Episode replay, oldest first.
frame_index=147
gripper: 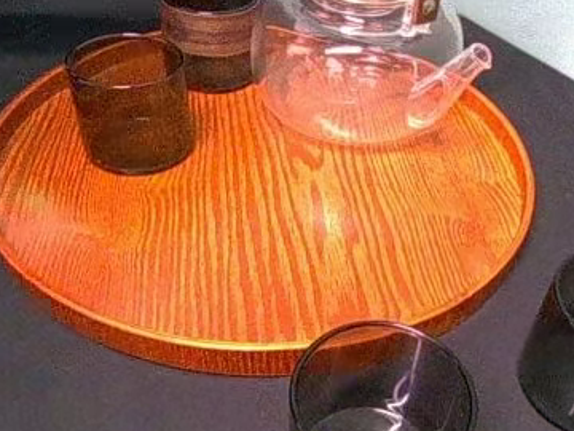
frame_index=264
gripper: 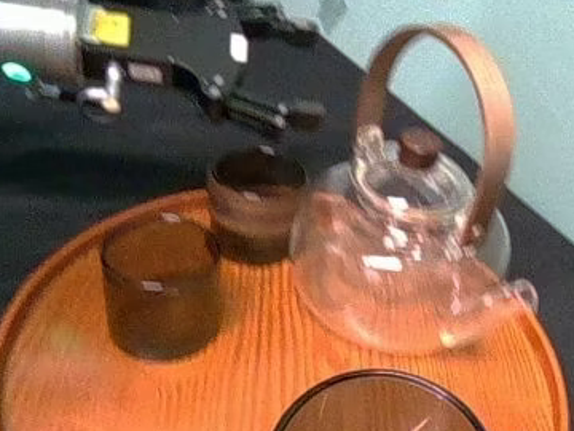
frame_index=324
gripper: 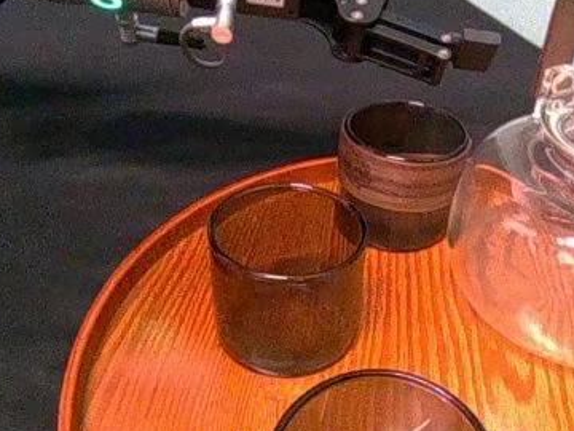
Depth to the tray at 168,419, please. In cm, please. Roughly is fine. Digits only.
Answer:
25
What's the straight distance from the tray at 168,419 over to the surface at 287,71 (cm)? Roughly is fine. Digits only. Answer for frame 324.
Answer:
37
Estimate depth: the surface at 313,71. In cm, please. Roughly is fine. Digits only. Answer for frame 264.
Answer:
79
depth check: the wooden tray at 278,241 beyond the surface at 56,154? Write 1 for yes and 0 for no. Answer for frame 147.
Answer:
0
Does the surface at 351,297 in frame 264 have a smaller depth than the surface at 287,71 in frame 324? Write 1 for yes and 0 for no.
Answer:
1
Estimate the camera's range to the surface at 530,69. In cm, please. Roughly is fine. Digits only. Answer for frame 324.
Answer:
58
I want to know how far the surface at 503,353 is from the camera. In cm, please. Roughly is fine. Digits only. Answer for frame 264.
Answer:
39
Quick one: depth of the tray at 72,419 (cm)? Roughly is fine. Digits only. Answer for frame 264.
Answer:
33
